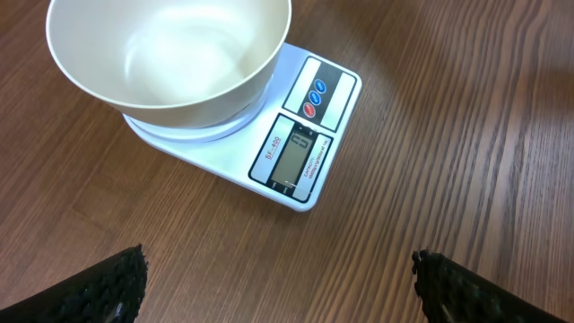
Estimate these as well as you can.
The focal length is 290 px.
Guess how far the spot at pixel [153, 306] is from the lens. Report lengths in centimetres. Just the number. 23.0
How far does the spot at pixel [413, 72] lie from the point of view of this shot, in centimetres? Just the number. 31.8
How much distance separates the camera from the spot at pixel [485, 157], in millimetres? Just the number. 287
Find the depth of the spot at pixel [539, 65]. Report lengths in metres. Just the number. 0.330
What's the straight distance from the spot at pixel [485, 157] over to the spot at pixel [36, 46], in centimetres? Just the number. 48.4
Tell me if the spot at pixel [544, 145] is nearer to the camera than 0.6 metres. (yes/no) yes
